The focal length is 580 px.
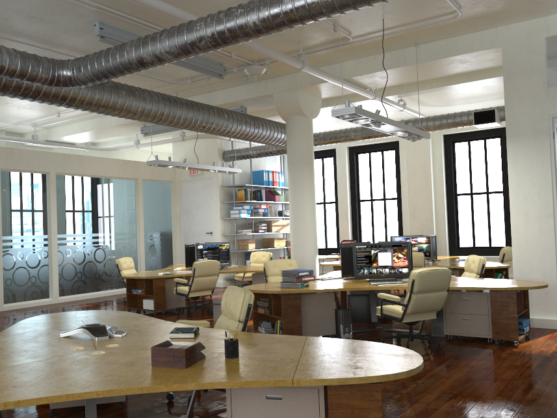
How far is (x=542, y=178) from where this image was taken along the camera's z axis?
8989 millimetres

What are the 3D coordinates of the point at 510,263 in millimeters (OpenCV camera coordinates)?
(4746, 1133, 12956)

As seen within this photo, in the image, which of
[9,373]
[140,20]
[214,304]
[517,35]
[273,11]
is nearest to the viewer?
[9,373]

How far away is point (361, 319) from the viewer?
382 inches

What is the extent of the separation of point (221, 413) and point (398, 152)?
44.5ft

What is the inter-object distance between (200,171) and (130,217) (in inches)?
93.8

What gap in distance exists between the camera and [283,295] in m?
7.63

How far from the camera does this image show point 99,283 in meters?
13.9

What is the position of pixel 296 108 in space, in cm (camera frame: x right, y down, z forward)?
(31, -190, 1115)

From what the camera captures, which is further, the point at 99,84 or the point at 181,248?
the point at 181,248

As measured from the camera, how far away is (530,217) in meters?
9.06

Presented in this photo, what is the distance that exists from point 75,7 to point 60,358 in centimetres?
507

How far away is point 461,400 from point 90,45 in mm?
6830

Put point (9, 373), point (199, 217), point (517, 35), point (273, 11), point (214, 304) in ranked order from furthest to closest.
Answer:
1. point (199, 217)
2. point (214, 304)
3. point (517, 35)
4. point (273, 11)
5. point (9, 373)

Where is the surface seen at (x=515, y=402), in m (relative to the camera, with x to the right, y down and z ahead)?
(1.98, 1.64, 5.29)

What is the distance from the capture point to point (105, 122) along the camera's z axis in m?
13.6

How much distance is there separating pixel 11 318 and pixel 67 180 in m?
3.95

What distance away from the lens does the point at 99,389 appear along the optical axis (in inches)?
113

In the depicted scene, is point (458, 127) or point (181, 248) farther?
point (181, 248)

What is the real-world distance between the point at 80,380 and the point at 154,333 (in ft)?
4.84

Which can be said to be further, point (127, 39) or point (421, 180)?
point (421, 180)

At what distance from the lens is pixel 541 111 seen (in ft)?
29.6

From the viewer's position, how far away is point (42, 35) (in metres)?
7.89
